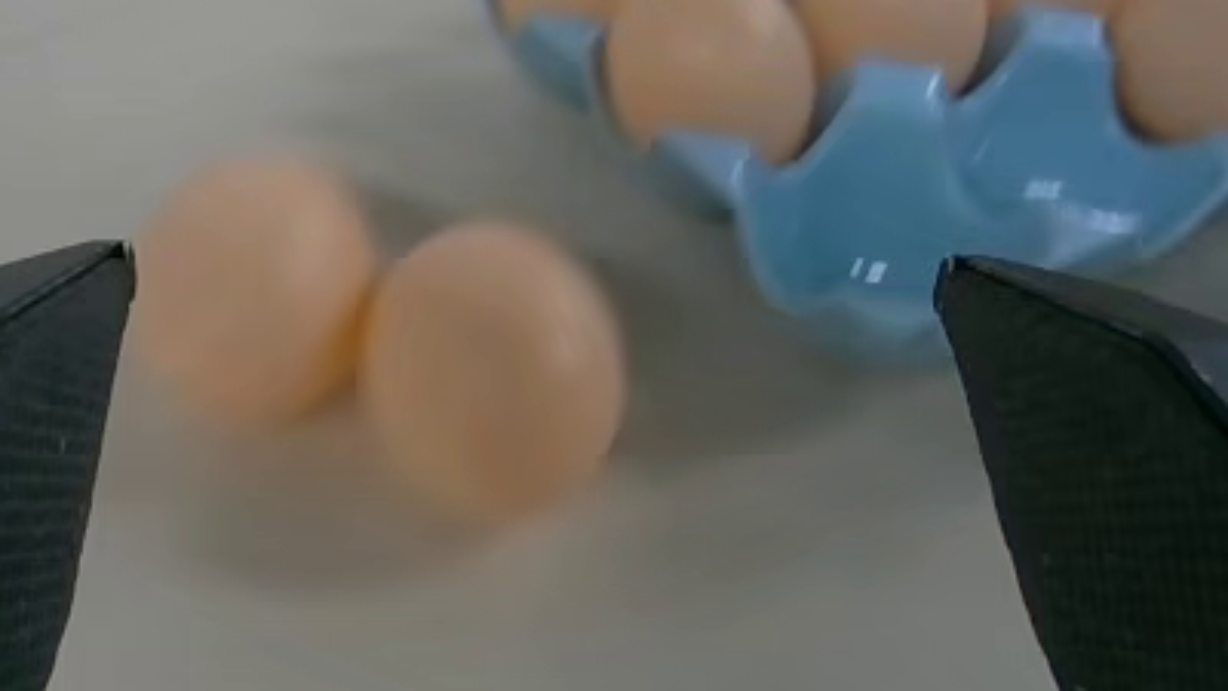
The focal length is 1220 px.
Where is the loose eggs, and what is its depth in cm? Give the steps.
Location: (495, 363)
Opposite edges: (491, 222), (491, 523)
Size in pixels = 523 − 222 = 301 px
True size ≈ 4.3 cm
Distance from the camera = focal length × true size / size in pixels = 1220 × 4.3 / 301 = 17.4 cm
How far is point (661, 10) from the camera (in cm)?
22.4
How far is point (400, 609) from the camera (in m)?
0.159
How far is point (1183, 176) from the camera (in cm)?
21.2
